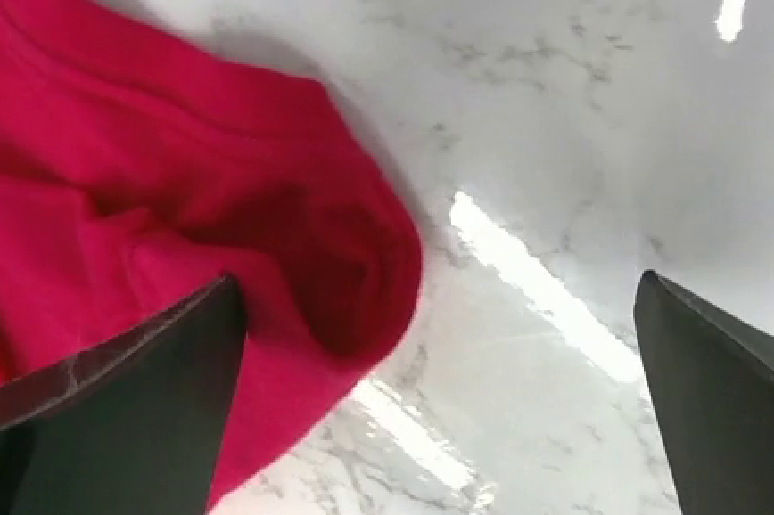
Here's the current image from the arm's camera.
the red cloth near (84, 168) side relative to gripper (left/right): Left
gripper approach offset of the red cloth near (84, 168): 4.3 cm
